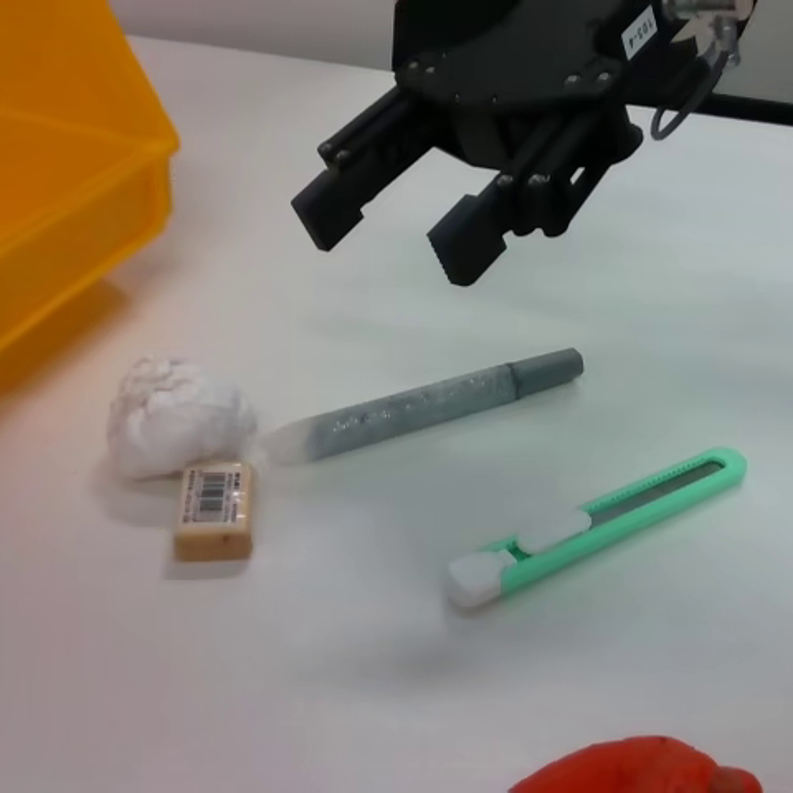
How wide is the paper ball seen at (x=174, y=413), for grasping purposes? 4.7 centimeters
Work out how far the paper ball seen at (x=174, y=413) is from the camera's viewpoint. 32.1 centimeters
